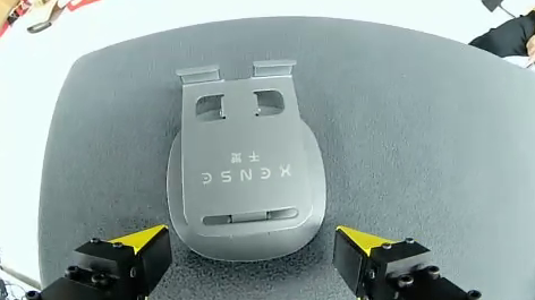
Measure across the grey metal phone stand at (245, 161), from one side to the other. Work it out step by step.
Real size ≈ 8.3 cm
Edge pixels: (168, 169), (320, 155)
Size in the image = sqrt((320 - 168)^2 + (169 - 155)^2) = 153 px
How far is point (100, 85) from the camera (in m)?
0.143
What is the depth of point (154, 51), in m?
0.151
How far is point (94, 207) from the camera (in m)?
0.117
